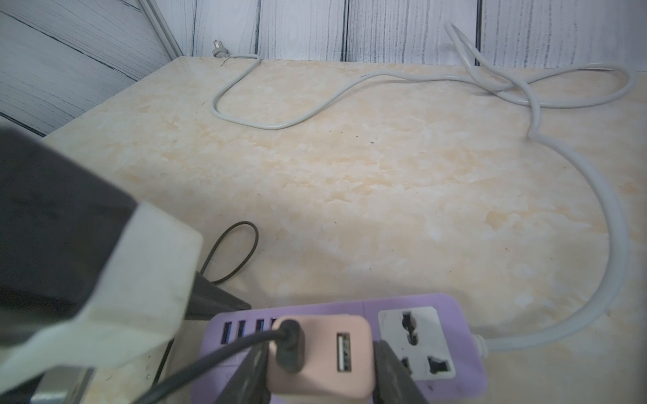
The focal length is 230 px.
1. Which is farther out, the spot at pixel (376, 45) or the spot at pixel (440, 161)?
The spot at pixel (376, 45)
2. Which is farther out, the spot at pixel (369, 385) or the spot at pixel (103, 19)?
The spot at pixel (103, 19)
3. Which is farther out, the spot at pixel (373, 187) or the spot at pixel (96, 71)?
The spot at pixel (96, 71)
4. Where along the depth axis is the spot at pixel (589, 87), counting from the camera (centimeters)?
26.0 centimetres
5. Straight-line distance, the spot at pixel (376, 45) to the spot at pixel (96, 71) (centimeters)?
60.8 centimetres
6. If you measured straight from the spot at pixel (440, 161) to the spot at pixel (589, 87) with a ruler, what would you get (centimeters)?
21.0 centimetres
